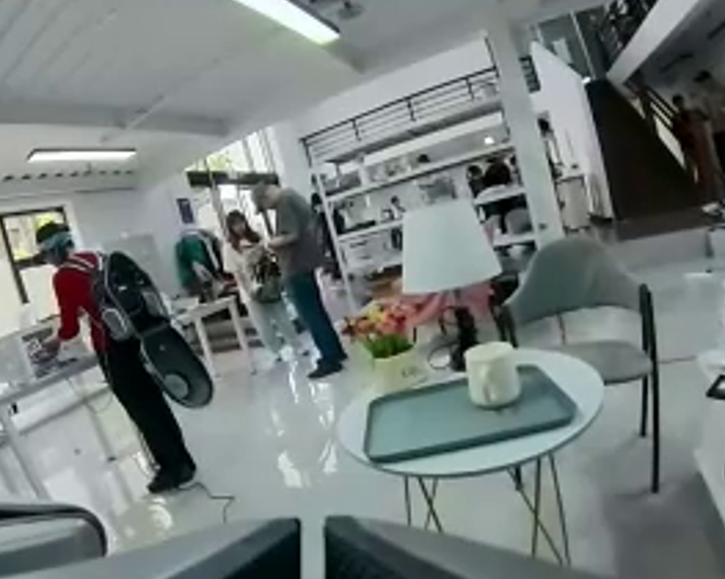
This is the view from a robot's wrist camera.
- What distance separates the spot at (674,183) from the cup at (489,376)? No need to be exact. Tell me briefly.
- Roughly 20 ft.
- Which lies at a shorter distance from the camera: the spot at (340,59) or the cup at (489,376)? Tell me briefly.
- the cup at (489,376)
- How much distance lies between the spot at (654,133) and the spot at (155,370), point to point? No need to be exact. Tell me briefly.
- About 21 ft, straight-line.
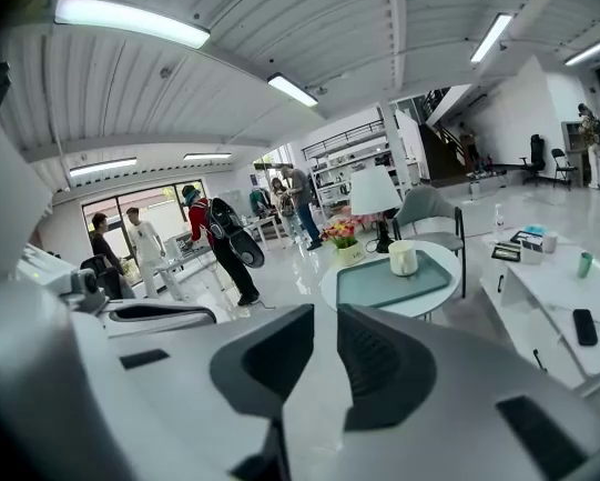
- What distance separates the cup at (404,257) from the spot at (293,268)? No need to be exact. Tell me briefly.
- Roughly 7 ft.
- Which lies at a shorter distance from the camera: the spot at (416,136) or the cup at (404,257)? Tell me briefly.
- the cup at (404,257)
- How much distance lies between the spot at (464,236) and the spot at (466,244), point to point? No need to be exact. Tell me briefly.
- About 3 ft, straight-line.
